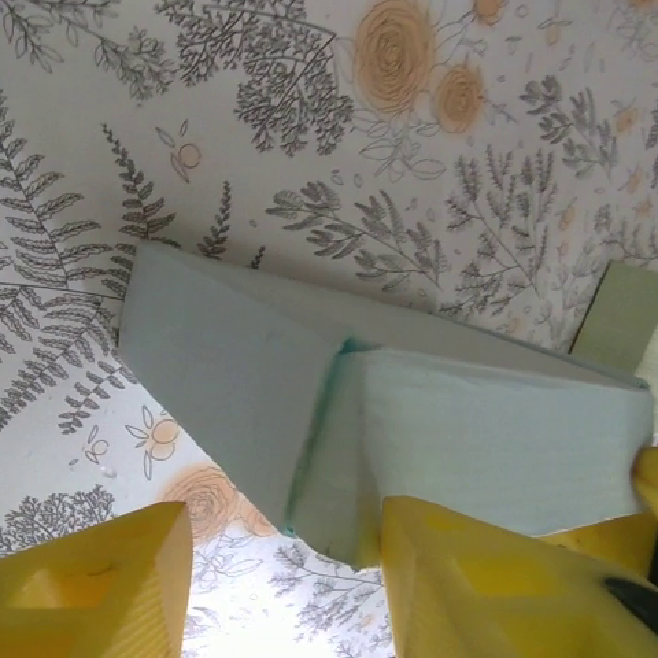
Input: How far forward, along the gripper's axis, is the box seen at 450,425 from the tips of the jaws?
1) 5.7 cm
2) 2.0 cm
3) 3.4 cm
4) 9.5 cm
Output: 2
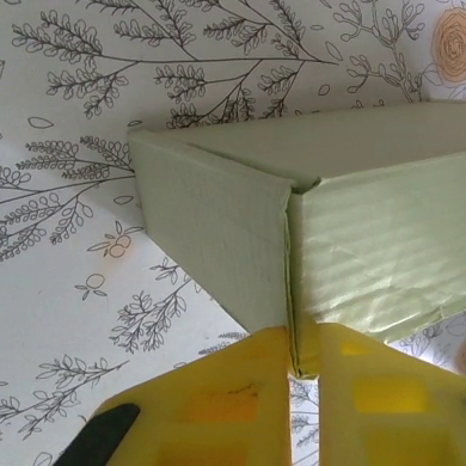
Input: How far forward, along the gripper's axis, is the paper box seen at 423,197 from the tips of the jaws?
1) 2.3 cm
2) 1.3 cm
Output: 1
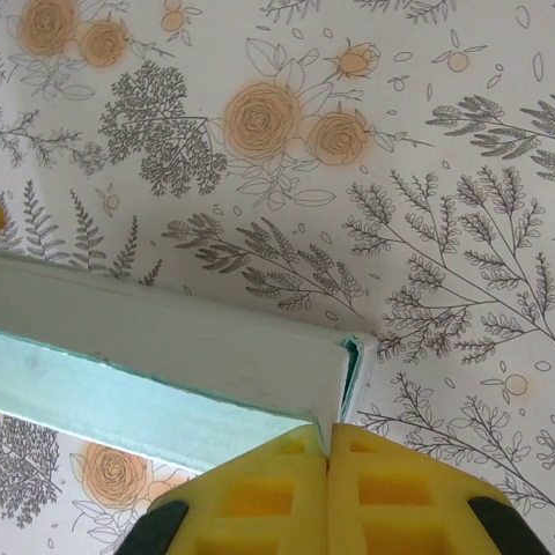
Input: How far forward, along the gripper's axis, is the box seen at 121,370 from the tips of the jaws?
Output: 1.7 cm
